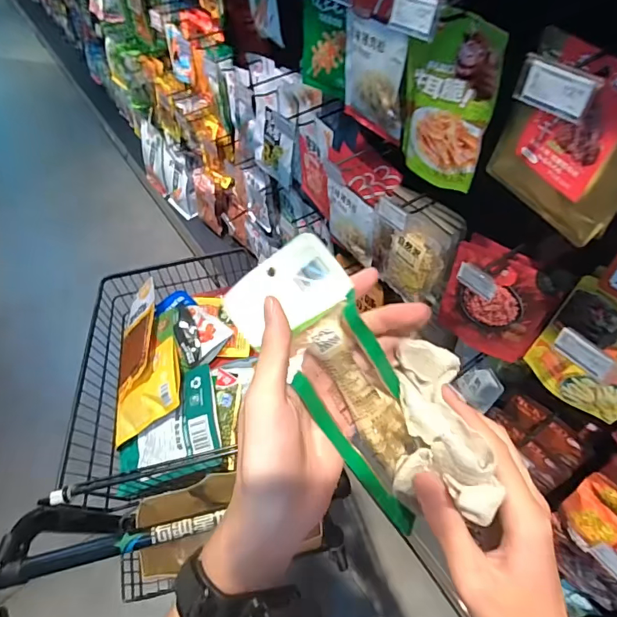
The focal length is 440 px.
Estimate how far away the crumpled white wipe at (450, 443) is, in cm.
28.6
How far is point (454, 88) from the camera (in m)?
0.663
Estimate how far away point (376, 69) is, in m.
0.773
